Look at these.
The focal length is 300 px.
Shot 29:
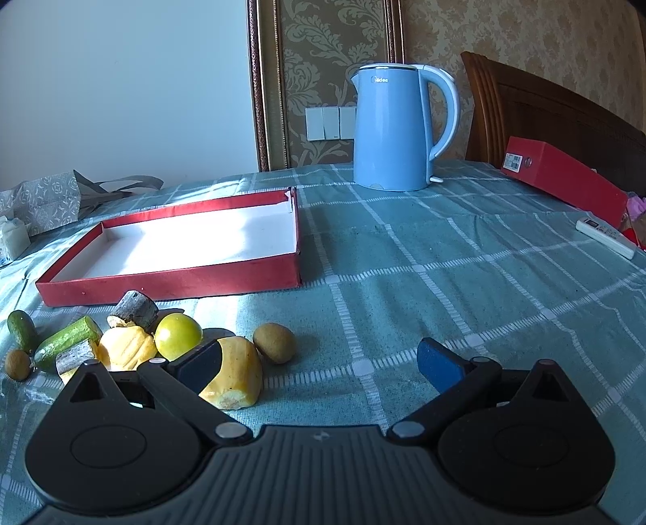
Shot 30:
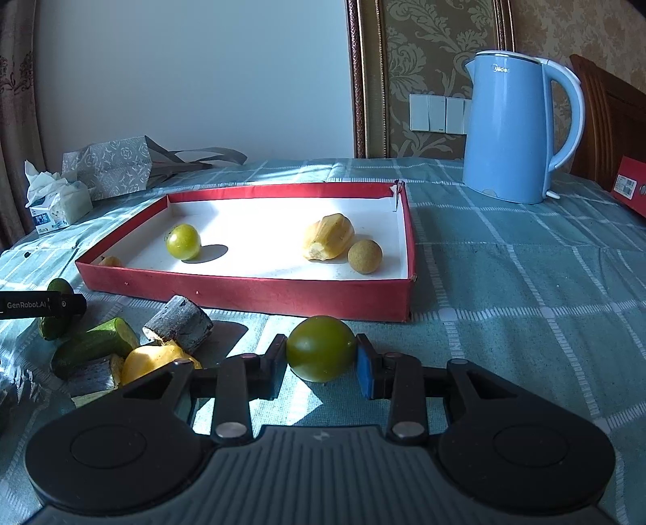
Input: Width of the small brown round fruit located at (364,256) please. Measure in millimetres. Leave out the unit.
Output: 27
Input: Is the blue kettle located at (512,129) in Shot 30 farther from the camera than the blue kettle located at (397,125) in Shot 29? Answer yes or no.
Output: no
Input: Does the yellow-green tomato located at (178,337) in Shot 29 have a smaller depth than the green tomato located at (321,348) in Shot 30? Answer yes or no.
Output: no
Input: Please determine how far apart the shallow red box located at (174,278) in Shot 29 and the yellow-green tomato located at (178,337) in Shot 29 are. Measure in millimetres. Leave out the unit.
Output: 77
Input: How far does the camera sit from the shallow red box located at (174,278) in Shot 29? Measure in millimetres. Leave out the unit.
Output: 244
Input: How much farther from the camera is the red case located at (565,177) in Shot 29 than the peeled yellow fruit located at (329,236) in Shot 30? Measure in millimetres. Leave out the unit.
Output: 187
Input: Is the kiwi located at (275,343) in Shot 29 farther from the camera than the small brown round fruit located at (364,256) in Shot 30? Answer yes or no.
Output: no
